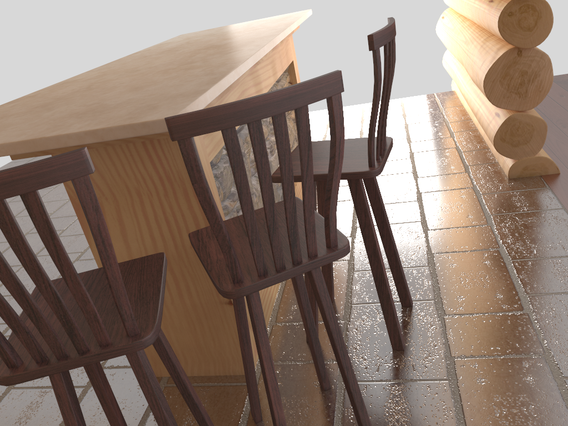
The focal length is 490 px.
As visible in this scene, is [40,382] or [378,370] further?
[40,382]

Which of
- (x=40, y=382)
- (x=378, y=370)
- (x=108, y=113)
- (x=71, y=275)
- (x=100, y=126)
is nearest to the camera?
(x=71, y=275)

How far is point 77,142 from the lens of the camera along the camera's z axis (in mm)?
1391

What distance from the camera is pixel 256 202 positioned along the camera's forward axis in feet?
8.58

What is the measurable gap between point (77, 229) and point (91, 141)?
9.79ft

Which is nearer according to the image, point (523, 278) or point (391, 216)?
point (523, 278)

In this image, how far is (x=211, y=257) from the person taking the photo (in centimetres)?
142

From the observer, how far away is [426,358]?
2.06 m

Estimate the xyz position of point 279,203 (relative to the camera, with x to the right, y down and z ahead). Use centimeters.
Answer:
(-1, -3, 167)

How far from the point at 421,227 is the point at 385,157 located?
4.25ft

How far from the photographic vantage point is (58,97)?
6.98ft

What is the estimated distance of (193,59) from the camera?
2.45 metres

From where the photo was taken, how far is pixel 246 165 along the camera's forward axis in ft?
8.23

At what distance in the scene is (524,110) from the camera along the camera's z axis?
10.5 ft

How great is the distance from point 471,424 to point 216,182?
135 centimetres

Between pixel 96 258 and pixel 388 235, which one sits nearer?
pixel 96 258

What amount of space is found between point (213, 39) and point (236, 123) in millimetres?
2491

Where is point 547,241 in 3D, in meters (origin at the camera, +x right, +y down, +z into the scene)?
(1.42, 0.15, 2.66)

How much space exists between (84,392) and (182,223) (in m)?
1.04

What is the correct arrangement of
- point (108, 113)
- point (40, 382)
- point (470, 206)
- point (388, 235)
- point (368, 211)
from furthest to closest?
1. point (470, 206)
2. point (40, 382)
3. point (388, 235)
4. point (368, 211)
5. point (108, 113)

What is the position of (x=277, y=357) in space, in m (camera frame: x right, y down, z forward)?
(-0.03, 0.66, 2.24)

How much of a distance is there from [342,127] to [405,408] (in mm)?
1216

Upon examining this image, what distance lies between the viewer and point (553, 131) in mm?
4023
